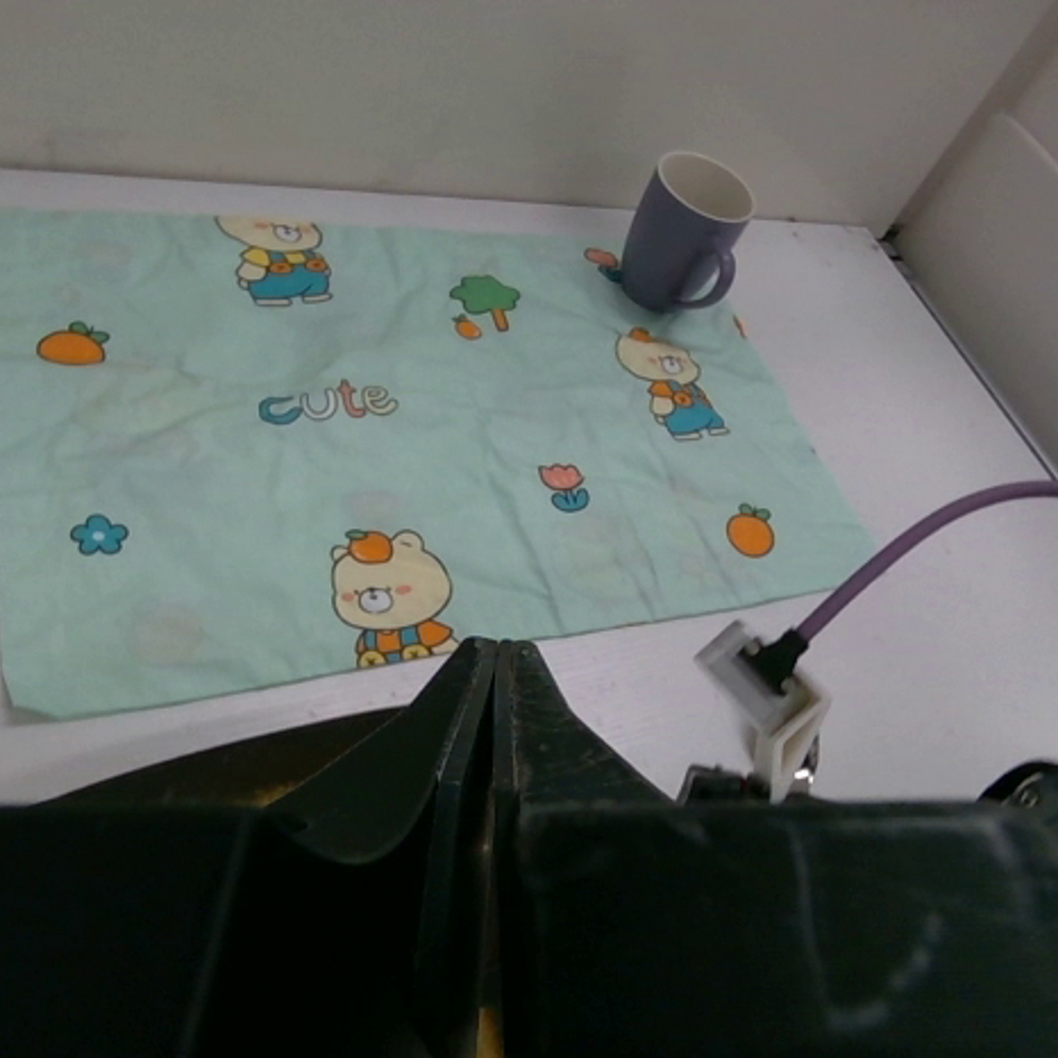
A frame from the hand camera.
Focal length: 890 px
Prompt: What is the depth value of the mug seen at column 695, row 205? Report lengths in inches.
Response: 27.3in

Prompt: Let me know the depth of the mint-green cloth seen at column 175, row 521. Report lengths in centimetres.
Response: 47.9cm

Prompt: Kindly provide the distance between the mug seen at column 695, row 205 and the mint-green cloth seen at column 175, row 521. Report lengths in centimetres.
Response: 46.3cm

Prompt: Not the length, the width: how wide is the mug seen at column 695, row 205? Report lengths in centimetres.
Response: 7.8cm

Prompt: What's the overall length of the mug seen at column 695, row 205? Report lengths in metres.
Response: 0.117m

